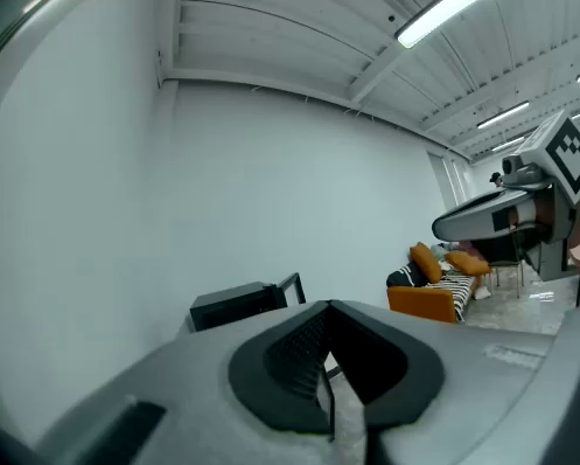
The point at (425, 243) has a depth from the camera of 210 centimetres.
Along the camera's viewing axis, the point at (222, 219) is 123 centimetres out.
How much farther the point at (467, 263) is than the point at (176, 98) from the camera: 20 centimetres.
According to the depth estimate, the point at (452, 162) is 331 centimetres from the camera.
